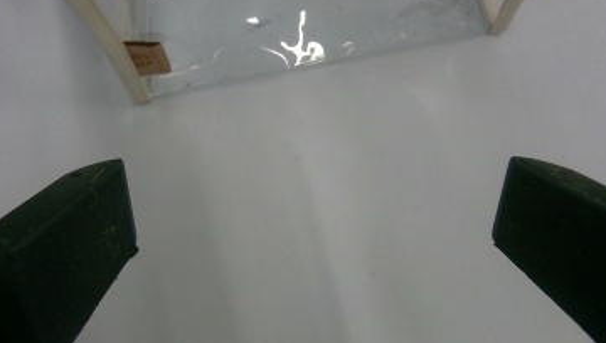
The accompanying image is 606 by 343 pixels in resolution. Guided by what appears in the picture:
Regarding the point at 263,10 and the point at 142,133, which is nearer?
the point at 142,133

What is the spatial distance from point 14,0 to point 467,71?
12.12 inches

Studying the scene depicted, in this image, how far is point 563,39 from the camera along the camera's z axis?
0.262 metres

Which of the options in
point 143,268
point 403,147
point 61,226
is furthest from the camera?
point 403,147

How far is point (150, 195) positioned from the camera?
221 mm

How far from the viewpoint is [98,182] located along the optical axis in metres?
0.073

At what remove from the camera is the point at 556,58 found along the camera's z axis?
259 mm

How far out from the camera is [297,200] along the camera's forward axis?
22.7cm

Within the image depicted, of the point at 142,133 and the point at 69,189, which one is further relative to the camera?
the point at 142,133

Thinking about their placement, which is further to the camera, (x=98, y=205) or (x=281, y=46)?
(x=281, y=46)

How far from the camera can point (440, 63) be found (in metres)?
0.252

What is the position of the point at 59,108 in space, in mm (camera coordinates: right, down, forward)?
(-155, -40, 225)

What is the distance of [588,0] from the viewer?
0.270 metres

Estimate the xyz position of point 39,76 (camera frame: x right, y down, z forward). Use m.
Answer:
(-0.170, -0.061, 0.228)

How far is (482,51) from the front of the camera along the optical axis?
25.6 cm

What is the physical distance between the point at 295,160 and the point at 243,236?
0.187ft

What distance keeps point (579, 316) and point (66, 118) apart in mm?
261

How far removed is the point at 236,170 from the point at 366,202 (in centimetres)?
8.3

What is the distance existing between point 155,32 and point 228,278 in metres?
0.168

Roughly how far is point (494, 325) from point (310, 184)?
14.0cm

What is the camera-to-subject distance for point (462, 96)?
0.248 metres

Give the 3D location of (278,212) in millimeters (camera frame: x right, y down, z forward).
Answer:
(-15, 25, 225)

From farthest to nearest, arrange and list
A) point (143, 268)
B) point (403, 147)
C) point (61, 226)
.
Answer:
point (403, 147) > point (143, 268) > point (61, 226)
